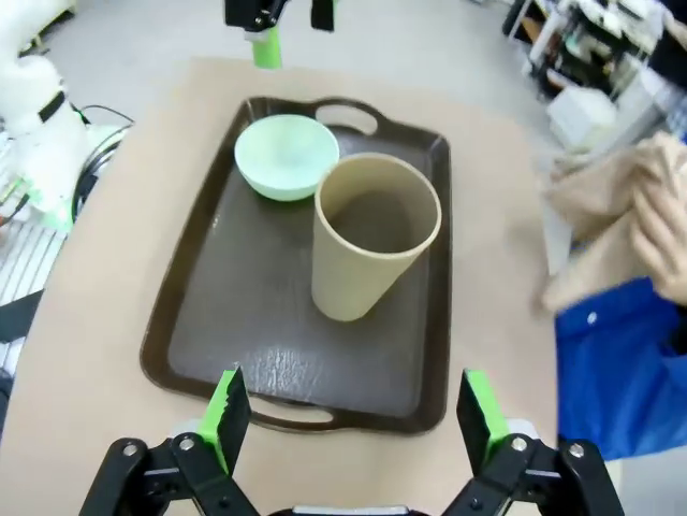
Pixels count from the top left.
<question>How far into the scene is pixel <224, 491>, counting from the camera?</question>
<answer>About 7.5 centimeters.</answer>
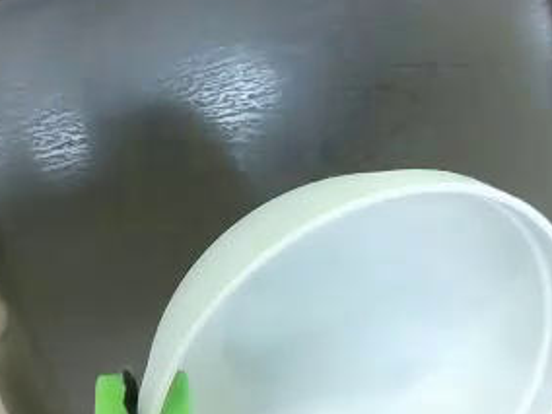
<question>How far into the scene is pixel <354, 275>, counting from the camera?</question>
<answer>About 16.9 centimeters.</answer>
